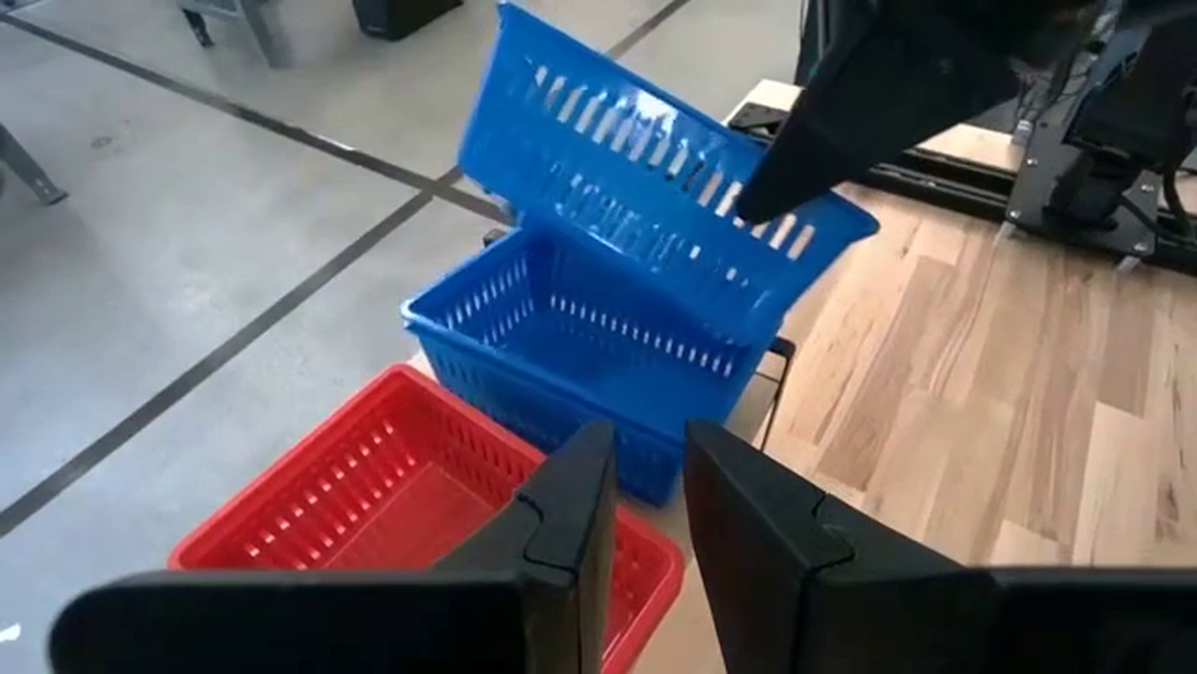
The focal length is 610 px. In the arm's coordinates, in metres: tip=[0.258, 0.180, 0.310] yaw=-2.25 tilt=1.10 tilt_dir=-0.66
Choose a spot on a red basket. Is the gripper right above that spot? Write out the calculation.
Red basket: at (404, 455)
Spot straight below the gripper: below the image
Error right in the image: about -0.113 m
Error up in the image: about 0.097 m
Image right, in the arm's axes = (cos(yaw), sin(yaw)) = (cos(-2.25), sin(-2.25)) = (-0.628, -0.778)
Image up, in the arm's axes = (-sin(yaw), cos(yaw)) = (0.778, -0.628)
Move = error right * image right + error up * image up = -0.113 * (-0.628, -0.778) + 0.097 * (0.778, -0.628) = (0.146, 0.027) m
Target = tip + move = (0.258, 0.180) + (0.146, 0.027) = (0.404, 0.207) m
Length of the move = sqrt(0.146^2 + 0.027^2) = 0.148 m
Lined up (within 0.02 m)? 0.148 >= 0.02, so no
